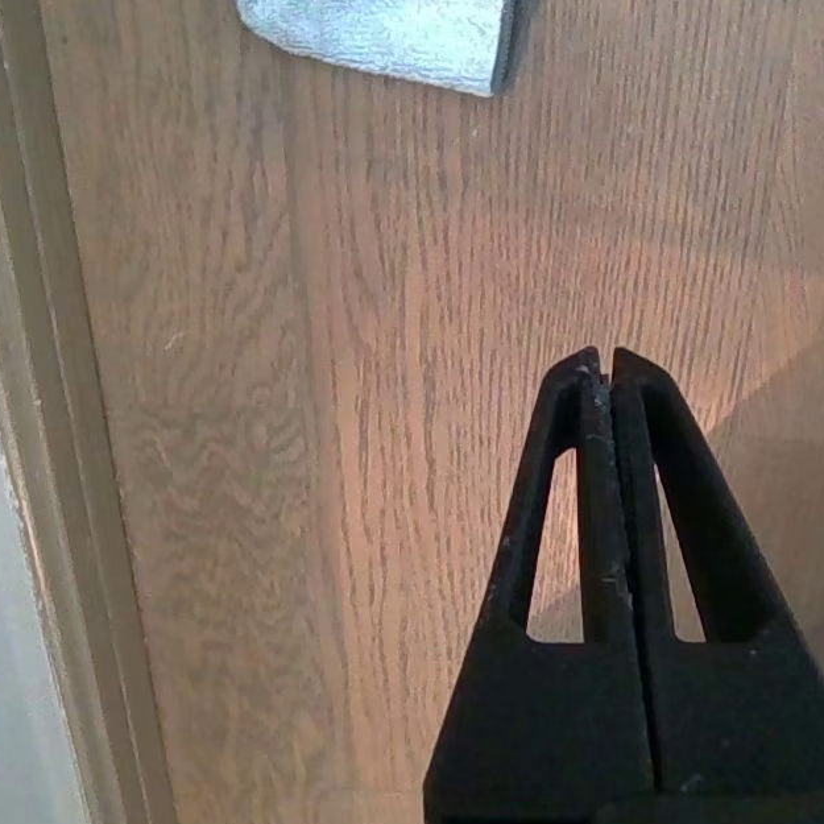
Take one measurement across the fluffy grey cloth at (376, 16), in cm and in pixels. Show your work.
Actual span ≈ 12.8 cm
Edges: (241, 16), (514, 16)
Span in pixels = 514 - 241 = 273 px
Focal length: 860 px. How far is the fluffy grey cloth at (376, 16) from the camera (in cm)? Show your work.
Depth = focal length · actual span / span in pixels = 860 · 12.8 / 273 = 40.3 cm
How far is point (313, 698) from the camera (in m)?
0.60
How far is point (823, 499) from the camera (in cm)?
52.8
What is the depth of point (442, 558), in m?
0.55
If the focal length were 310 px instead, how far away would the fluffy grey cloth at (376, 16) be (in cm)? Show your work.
Depth = focal length · actual span / span in pixels = 310 · 12.8 / 273 = 14.5 cm
